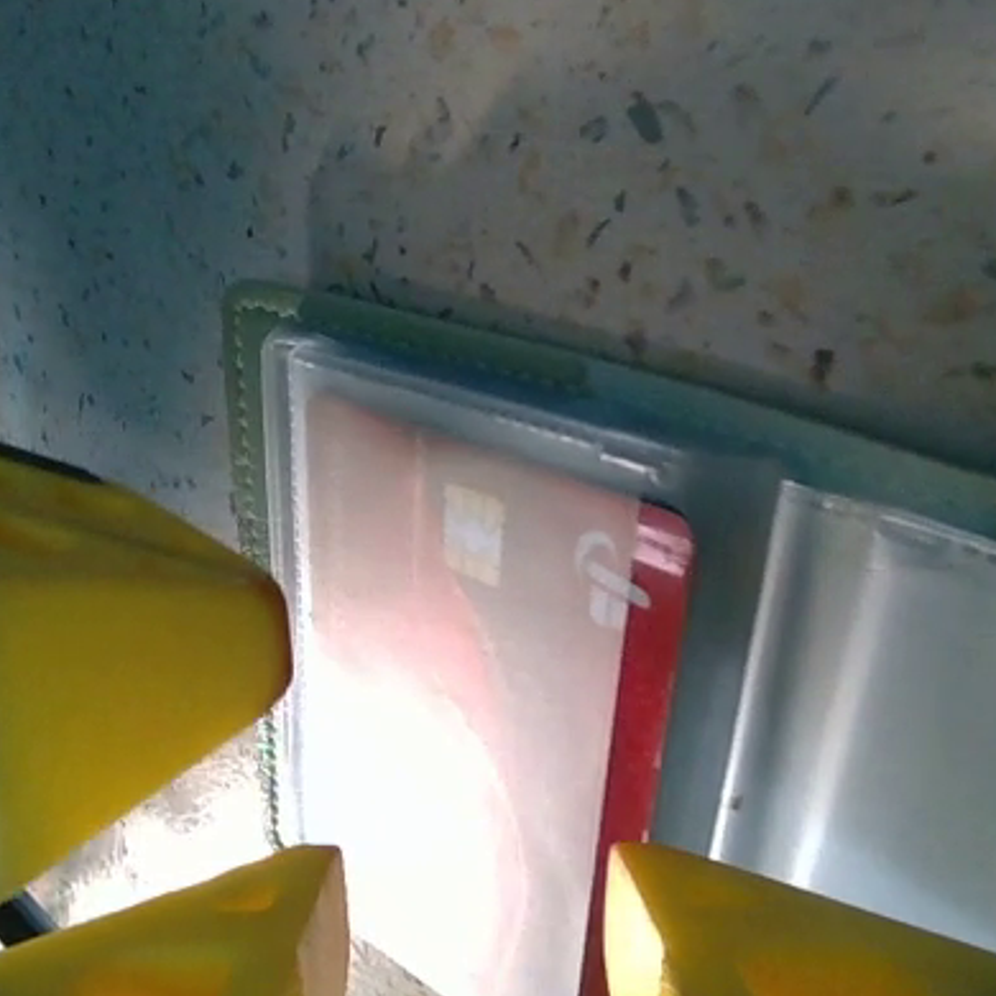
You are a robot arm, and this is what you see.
Input: My fingers need to get to the sleeved red card at [489, 596]. Left or right, up or down, forward or back, by how much each?
Output: 0.002m to the right, 0.014m up and 0.032m forward, relative to the hand.
